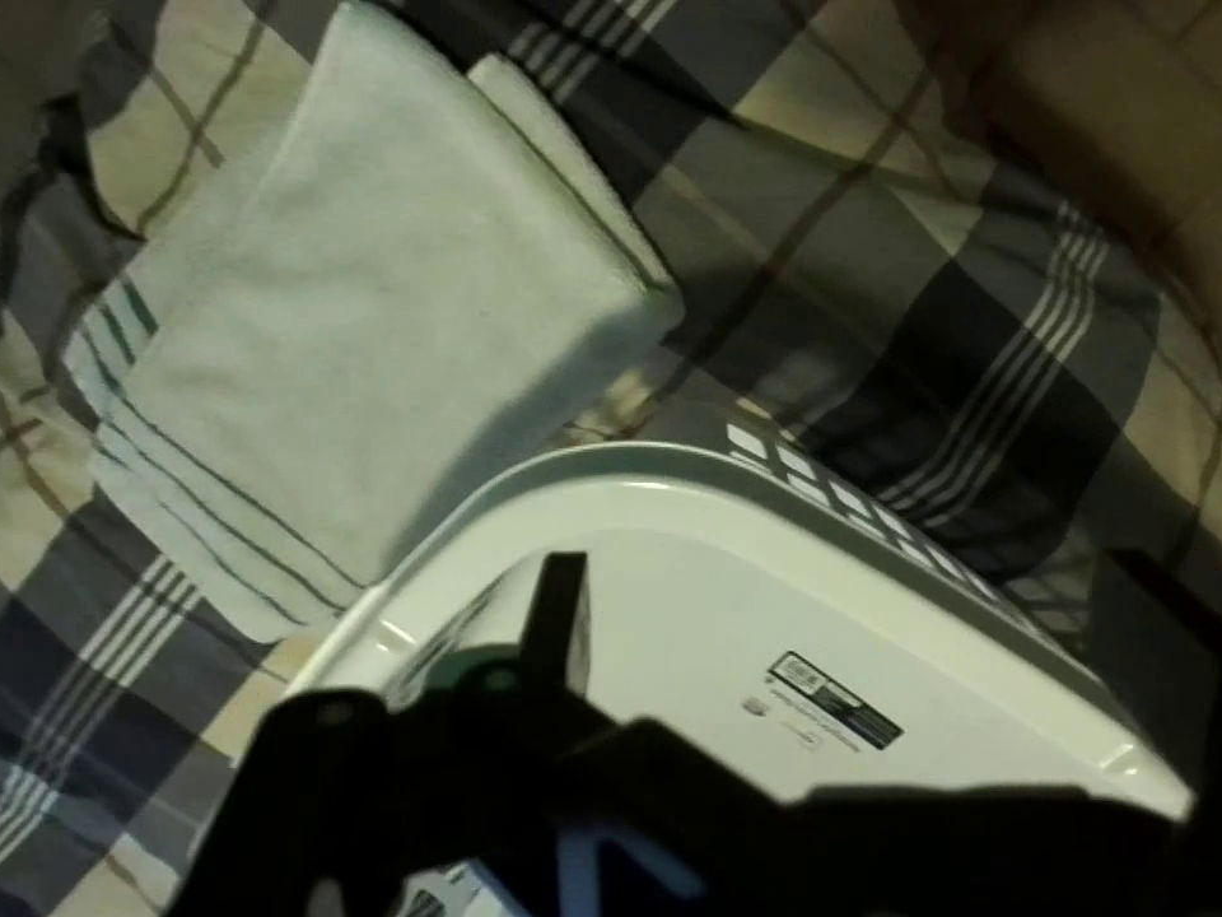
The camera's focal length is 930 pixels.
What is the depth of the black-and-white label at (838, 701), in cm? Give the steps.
Actual size ≈ 10.2 cm
Edges: (776, 659), (894, 740)
Size in pixels = √((894 - 776)² + (740 - 659)²) = 143 px
Distance = focal length · actual size / size in pixels = 930 · 10.2 / 143 = 66.3 cm
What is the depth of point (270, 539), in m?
0.588
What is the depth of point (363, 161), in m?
0.502
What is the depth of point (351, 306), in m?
0.524
